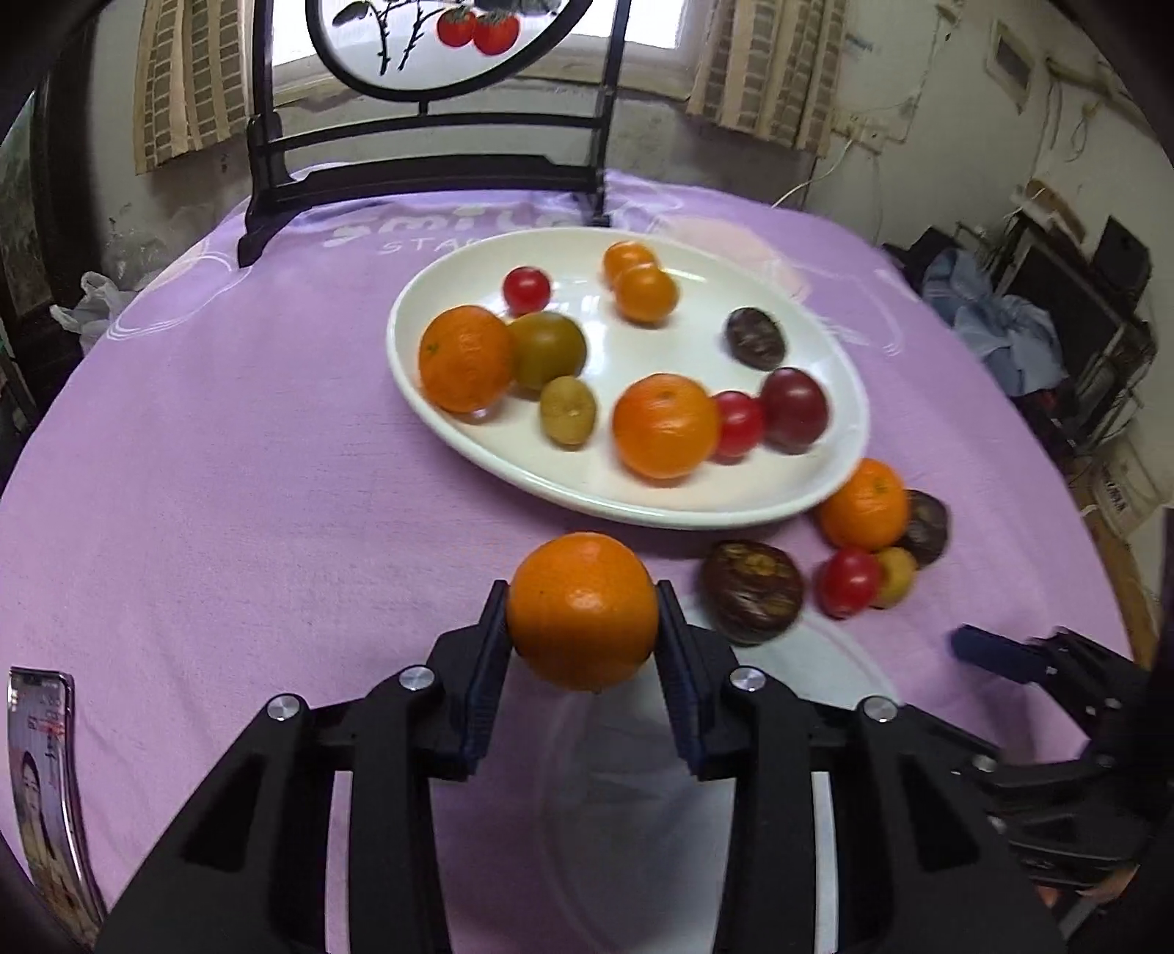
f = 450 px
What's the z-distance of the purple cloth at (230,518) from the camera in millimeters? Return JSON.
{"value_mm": 154}
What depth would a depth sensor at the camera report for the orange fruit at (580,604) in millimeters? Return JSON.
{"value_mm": 95}
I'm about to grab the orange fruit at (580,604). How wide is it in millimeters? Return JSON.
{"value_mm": 35}
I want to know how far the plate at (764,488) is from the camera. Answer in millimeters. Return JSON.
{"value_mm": 191}
